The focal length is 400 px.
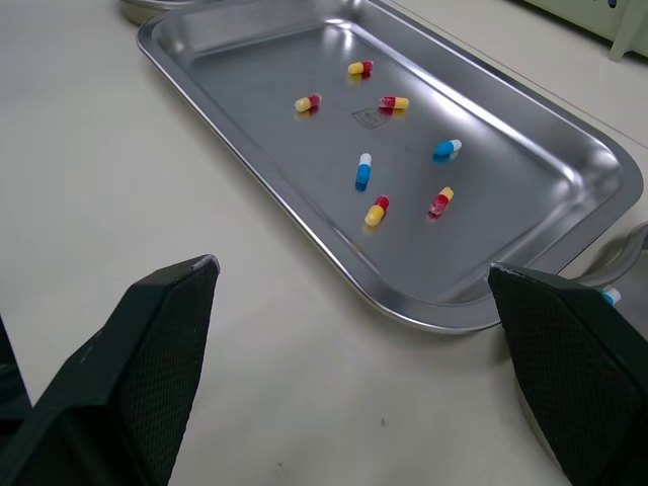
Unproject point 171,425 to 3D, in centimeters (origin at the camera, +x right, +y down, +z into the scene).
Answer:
(-2.8, 3.3, 7.1)

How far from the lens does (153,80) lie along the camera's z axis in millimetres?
281

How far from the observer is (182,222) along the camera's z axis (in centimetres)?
20.6

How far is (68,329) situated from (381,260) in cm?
14.4

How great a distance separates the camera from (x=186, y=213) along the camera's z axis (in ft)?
0.689

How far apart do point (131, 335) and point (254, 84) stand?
26.2 centimetres

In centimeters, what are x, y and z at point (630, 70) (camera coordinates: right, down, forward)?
(29.6, -16.8, 38.0)

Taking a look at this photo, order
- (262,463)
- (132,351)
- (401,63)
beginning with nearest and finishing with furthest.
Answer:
1. (132,351)
2. (262,463)
3. (401,63)

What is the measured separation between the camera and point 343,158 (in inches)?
9.88

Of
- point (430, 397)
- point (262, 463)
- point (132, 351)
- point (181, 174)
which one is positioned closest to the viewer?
point (132, 351)

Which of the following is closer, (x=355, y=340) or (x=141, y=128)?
(x=355, y=340)

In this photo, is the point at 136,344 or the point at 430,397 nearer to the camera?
the point at 136,344

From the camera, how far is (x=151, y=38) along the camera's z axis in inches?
10.63

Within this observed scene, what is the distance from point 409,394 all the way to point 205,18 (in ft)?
1.000

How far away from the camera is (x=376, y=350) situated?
0.569 feet

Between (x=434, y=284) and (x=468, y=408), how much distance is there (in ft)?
0.196

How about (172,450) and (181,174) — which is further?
(181,174)

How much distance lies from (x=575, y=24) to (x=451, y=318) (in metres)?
0.446

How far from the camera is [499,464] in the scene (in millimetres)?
149

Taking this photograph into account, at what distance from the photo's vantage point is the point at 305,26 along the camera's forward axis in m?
0.348

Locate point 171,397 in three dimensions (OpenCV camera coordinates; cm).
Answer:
(-2.8, 2.8, 7.1)

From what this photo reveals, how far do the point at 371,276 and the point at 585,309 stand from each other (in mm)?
104

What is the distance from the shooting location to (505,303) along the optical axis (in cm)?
9.5
